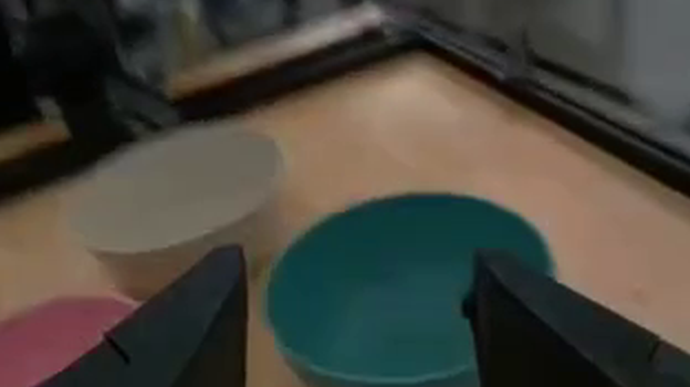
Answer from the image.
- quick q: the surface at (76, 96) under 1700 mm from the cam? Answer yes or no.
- Yes
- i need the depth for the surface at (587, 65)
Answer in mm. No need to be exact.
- 2398 mm
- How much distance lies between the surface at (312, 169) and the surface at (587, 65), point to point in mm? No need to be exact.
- 1985 mm
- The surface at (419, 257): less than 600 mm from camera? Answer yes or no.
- Yes
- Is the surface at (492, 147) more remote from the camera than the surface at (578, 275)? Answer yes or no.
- Yes
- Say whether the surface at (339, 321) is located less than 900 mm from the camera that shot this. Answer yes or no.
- Yes
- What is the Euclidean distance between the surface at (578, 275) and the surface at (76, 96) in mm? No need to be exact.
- 497 mm
